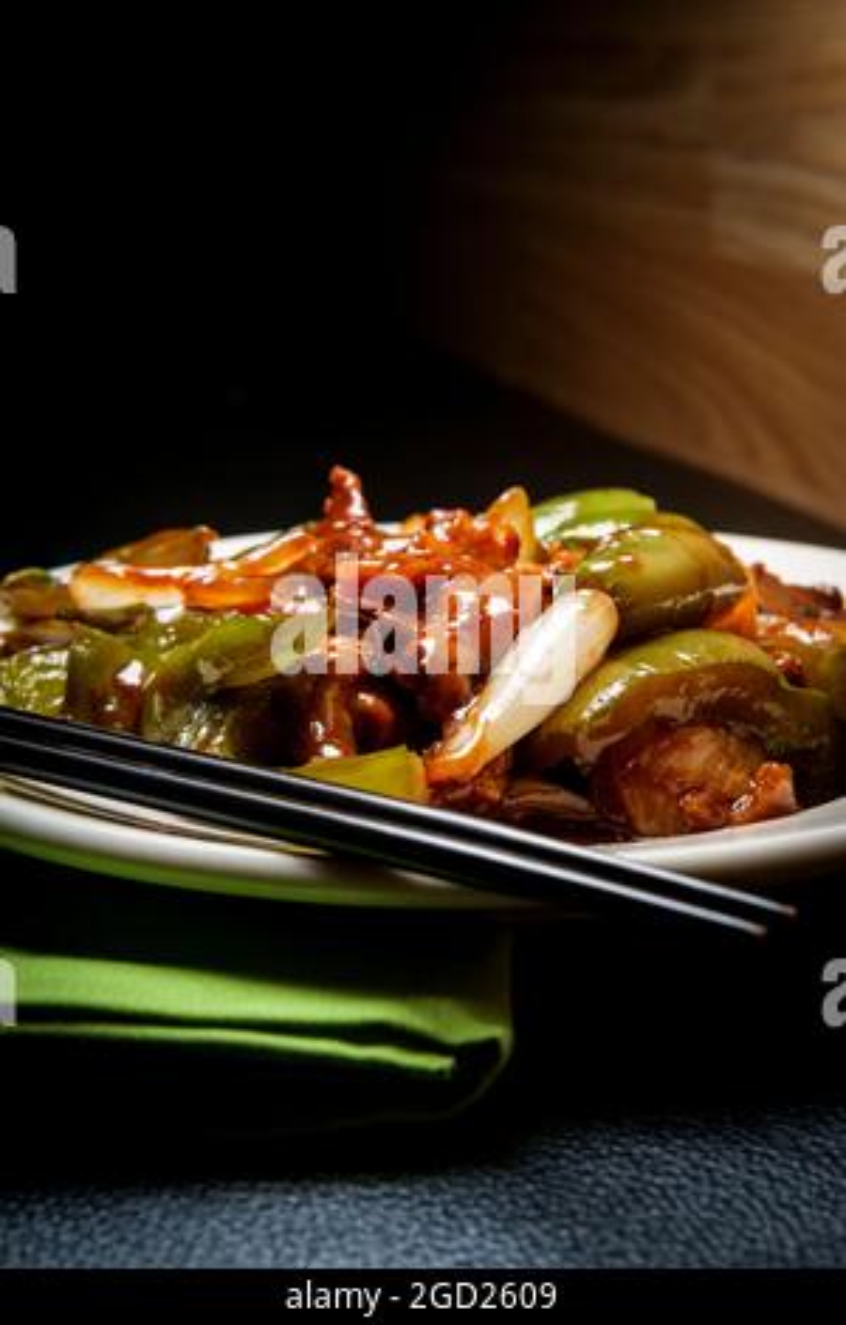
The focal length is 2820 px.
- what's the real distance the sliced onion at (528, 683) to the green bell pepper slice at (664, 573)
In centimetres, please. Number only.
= 4.7
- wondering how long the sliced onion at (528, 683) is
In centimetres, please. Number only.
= 5.2
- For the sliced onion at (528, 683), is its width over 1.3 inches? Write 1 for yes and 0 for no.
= 0
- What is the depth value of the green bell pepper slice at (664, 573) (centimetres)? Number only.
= 60.8
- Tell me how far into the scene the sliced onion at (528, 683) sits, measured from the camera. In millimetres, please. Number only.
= 579
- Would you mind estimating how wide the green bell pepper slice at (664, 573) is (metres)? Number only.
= 0.025
